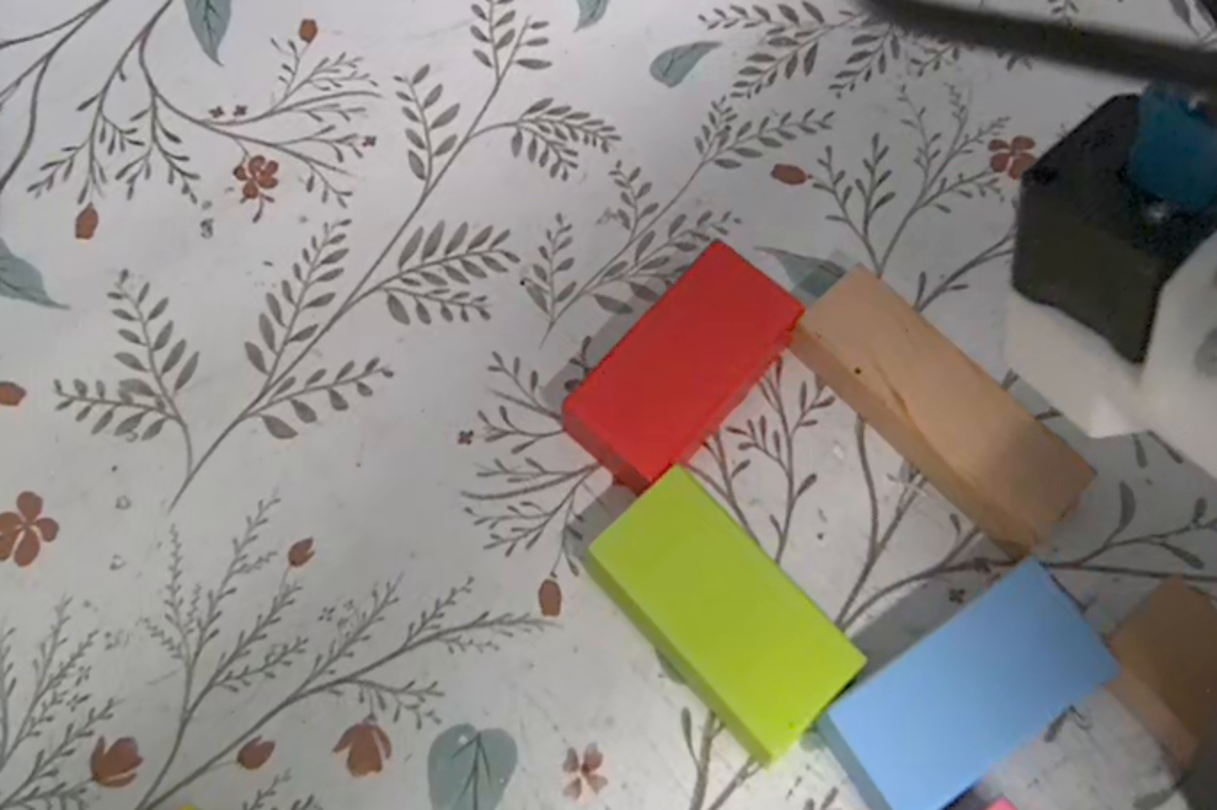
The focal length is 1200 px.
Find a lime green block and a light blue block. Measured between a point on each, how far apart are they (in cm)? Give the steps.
Lime green block: pixel (722, 611), depth ≈ 26.8 cm
Light blue block: pixel (970, 693), depth ≈ 25.9 cm
Difference in the image plane ≈ 5.5 cm
Depth difference = 26.8 - 25.9 = 0.9 cm
Distance = sqrt(difference in the image plane^2 + depth difference^2) = sqrt(5.5^2 + 0.9^2) = 5.6 cm
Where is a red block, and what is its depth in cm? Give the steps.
Pixel: (686, 361)
Edges: (597, 458), (767, 279)
Apparent size = sqrt((767 - 597)^2 + (458 - 279)^2) = 247 px
Physical size ≈ 6.2 cm
Distance = focal length * physical size / apparent size = 1200 * 6.2 / 247 = 30.1 cm
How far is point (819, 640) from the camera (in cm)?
26.5
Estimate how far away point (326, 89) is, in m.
0.352
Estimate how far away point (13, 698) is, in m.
0.275
